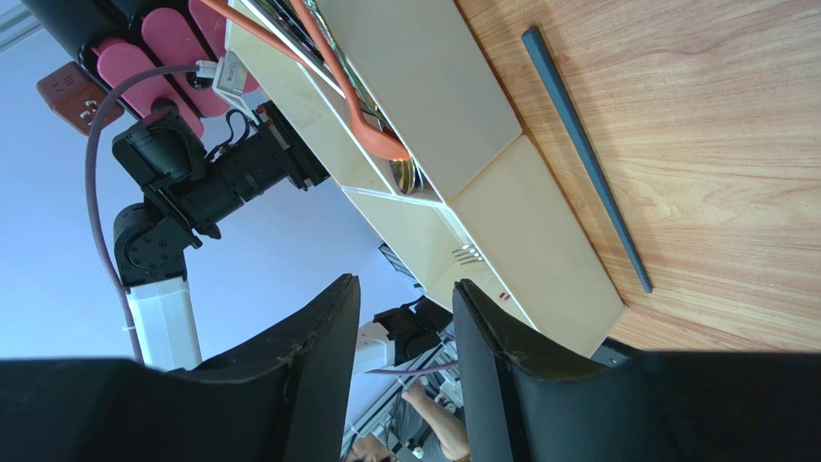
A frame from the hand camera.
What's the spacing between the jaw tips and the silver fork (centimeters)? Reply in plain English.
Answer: Straight-line range from the fingertips to the silver fork: 35.1 cm.
